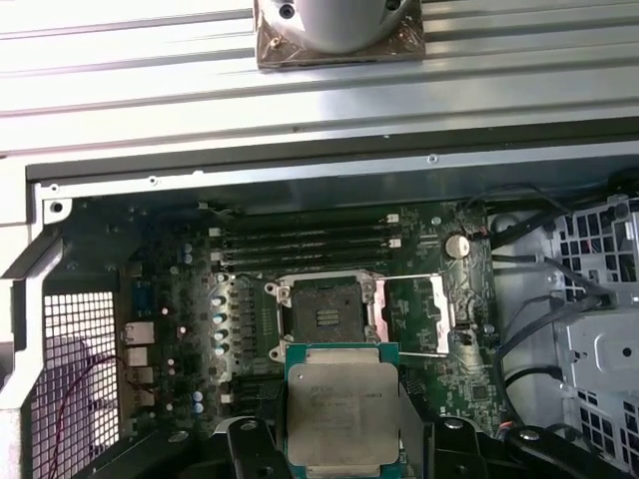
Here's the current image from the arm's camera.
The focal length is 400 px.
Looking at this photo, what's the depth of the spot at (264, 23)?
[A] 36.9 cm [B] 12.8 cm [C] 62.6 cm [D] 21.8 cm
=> [A] 36.9 cm
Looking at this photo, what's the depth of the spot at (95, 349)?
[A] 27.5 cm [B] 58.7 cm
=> [A] 27.5 cm
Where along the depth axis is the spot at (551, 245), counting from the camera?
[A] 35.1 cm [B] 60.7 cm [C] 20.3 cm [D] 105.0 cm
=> [A] 35.1 cm
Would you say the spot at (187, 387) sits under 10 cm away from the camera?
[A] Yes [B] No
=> [B] No
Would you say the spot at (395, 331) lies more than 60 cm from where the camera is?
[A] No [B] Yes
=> [A] No
